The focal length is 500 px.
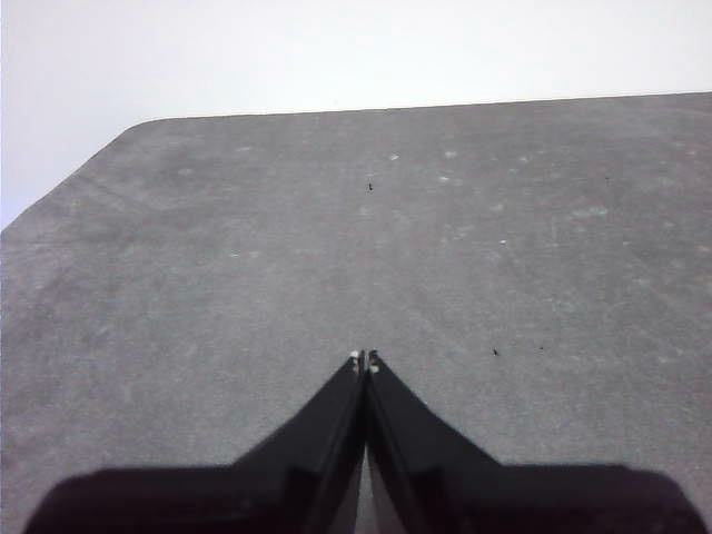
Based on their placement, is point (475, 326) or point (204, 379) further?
point (475, 326)

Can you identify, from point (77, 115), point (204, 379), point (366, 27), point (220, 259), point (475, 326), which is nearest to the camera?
point (204, 379)

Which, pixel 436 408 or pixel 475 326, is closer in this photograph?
pixel 436 408

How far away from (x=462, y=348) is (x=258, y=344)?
0.422 ft

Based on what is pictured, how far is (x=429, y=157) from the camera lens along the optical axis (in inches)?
22.90

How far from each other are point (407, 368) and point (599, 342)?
11.9cm

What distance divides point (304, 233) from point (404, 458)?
1.231 ft

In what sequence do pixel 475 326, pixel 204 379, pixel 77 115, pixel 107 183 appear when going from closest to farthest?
pixel 204 379 → pixel 475 326 → pixel 107 183 → pixel 77 115

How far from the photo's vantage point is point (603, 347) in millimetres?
306

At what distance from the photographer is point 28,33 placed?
682 millimetres

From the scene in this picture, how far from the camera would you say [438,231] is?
434 millimetres

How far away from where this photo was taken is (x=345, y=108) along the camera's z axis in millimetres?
750

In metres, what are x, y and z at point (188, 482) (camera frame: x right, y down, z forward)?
(-0.019, 0.023, 0.055)

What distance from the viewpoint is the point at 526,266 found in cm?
38.4

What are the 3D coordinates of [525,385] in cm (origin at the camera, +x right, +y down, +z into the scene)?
(9.0, 6.6, 28.4)

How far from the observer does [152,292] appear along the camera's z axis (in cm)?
37.9

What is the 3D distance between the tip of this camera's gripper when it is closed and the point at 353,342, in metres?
0.19

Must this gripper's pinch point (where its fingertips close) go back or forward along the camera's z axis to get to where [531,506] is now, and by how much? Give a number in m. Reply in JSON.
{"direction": "back", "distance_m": 0.080}

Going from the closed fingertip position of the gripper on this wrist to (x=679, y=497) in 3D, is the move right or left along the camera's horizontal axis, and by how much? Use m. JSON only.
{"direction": "right", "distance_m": 0.034}

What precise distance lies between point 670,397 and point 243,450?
0.23m

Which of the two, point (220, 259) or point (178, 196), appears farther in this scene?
point (178, 196)

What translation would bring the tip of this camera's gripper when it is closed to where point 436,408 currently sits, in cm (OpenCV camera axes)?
(3.9, 4.9, 14.0)

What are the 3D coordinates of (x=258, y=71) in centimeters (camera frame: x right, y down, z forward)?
(-15.0, -27.9, 72.1)

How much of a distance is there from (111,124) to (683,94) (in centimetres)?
84.3

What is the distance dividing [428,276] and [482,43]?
1.539ft

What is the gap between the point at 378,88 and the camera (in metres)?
0.74

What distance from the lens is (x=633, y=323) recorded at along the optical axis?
32.3 centimetres
